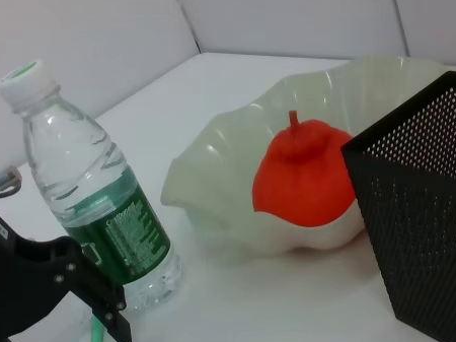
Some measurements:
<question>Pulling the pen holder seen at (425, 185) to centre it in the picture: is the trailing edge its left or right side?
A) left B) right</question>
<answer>B</answer>
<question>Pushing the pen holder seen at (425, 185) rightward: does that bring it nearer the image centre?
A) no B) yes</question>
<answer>A</answer>
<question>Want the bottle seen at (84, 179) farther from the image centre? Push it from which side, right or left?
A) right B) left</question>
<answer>A</answer>
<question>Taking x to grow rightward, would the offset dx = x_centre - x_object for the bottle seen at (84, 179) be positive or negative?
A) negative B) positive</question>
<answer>B</answer>
